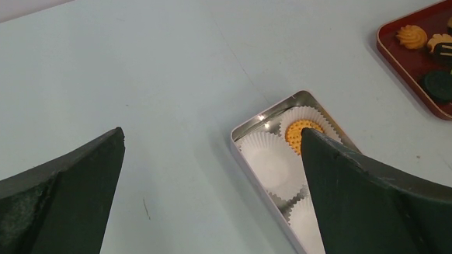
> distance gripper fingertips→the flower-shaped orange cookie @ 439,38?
0.439 metres away.
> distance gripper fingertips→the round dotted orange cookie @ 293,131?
0.249 metres away.
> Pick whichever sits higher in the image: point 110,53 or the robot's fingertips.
In the image, point 110,53 appears higher than the robot's fingertips.
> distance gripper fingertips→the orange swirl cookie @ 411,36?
0.418 metres away.
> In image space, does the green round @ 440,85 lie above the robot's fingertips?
Yes.
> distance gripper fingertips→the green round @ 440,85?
0.392 metres away.
